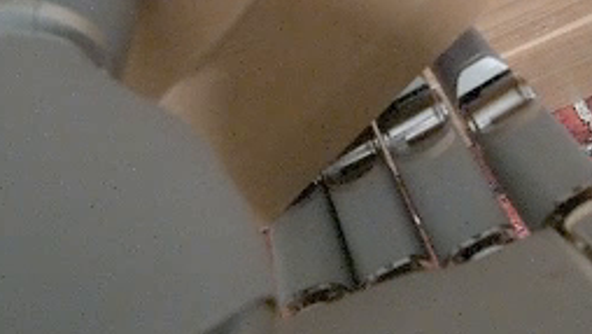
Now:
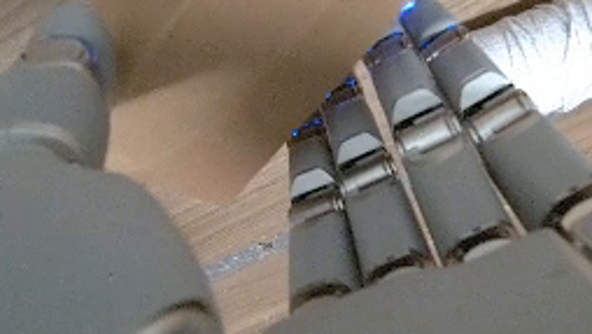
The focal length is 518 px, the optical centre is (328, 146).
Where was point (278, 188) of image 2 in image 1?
hidden
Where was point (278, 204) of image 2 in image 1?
hidden
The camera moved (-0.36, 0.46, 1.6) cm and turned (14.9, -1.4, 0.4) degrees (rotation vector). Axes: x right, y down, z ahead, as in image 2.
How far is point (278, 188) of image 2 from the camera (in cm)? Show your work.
Same point in image 1: hidden, so can't triangulate
Estimated depth ≈ 33.7 cm
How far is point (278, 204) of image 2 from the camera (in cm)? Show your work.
Same point in image 1: hidden, so can't triangulate
Estimated depth ≈ 35.0 cm
